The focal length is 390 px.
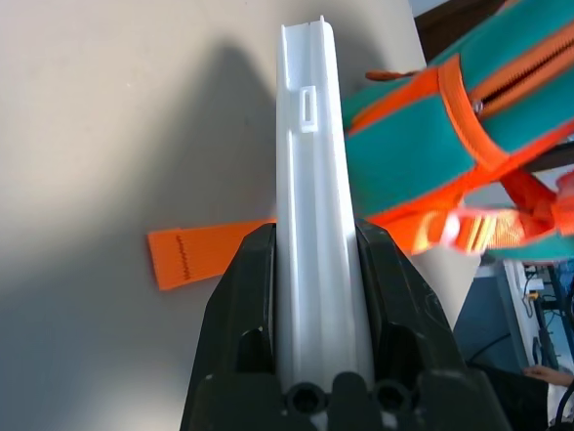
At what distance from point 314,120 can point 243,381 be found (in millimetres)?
90

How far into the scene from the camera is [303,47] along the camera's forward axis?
0.158 metres

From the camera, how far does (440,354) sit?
2.74 inches

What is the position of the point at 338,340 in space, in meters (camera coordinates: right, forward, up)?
(0.012, 0.088, -0.028)

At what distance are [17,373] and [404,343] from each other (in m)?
0.123

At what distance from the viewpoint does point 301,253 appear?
0.335 ft

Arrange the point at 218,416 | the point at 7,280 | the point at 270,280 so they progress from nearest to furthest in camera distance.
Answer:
the point at 218,416
the point at 270,280
the point at 7,280

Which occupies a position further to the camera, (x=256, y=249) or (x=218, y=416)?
(x=256, y=249)

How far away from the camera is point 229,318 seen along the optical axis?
0.262ft

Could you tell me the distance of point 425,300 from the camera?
0.271 feet

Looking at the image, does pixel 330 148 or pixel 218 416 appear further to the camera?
pixel 330 148

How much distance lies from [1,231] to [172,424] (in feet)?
0.340

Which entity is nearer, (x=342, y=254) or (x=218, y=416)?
(x=218, y=416)

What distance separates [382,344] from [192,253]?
127 mm

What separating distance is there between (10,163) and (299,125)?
3.95 inches

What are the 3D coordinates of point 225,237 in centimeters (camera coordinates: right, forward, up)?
(-3.3, 20.9, -1.1)

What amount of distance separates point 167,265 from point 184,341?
0.037 meters

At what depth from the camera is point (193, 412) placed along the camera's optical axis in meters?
0.062

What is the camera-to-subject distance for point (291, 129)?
129 millimetres

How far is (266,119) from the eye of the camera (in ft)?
0.874

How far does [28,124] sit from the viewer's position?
0.458ft

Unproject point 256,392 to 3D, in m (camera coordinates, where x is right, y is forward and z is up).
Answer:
(-0.005, 0.064, -0.029)

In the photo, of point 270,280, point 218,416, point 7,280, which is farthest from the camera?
point 7,280
